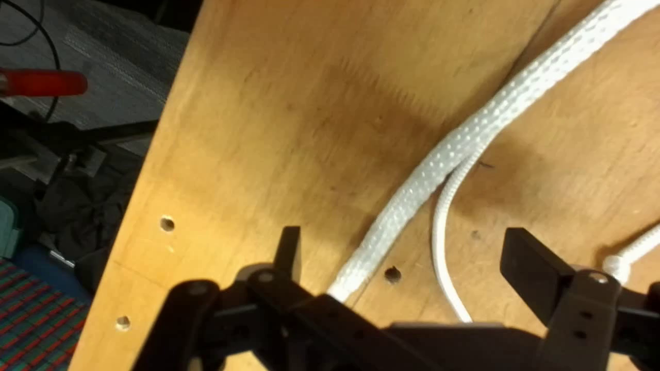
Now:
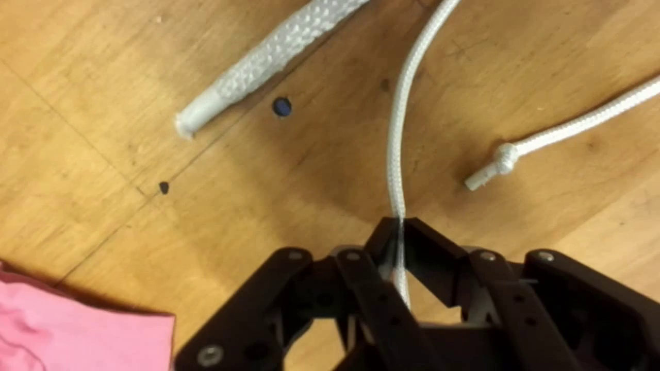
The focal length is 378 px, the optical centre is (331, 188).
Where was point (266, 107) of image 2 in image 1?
[380, 279]
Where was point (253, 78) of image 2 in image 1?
[365, 267]
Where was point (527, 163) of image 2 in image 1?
[641, 260]
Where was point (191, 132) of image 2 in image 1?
hidden
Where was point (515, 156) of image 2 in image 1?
[626, 267]
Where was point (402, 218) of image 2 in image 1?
hidden
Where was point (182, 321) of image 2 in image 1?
out of view
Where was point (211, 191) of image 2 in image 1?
hidden
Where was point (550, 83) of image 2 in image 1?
[639, 187]
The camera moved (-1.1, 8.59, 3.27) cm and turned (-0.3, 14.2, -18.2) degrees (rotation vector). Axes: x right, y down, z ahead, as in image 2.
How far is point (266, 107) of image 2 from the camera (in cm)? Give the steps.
Match in image 1: (380, 279)
Lens distortion: small
Corrected for the turn = (380, 279) rotated by (0.3, -14.2, 18.2) degrees = (257, 274)
Parallax in y = 274 - 107 = 167 px
Pixels from centre = 274 - 188 = 86 px
Depth = (focal length * move down - pixels from centre * move ahead) / parallax = (378 * 8.59 - 86 * 3.27) / 167 = (3247.02 - 281.22) / 167 = 2965.8 / 167 = 17.8 cm
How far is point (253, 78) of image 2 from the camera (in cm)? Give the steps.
Match in image 1: (365, 267)
Lens distortion: small
Corrected for the turn = (365, 267) rotated by (0.3, -14.2, 18.2) degrees = (246, 258)
Parallax in y = 258 - 78 = 180 px
Pixels from centre = 258 - 188 = 70 px
Depth = (focal length * move down - pixels from centre * move ahead) / parallax = (378 * 8.59 - 70 * 3.27) / 180 = (3247.02 - 228.9) / 180 = 3018.12 / 180 = 16.8 cm
